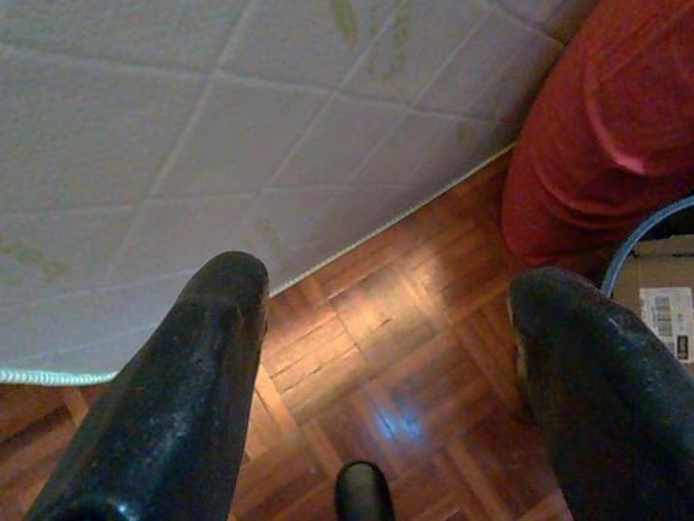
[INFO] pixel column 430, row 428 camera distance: 26 in
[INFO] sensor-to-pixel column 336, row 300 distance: 27 in
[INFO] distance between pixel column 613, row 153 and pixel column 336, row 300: 16 in
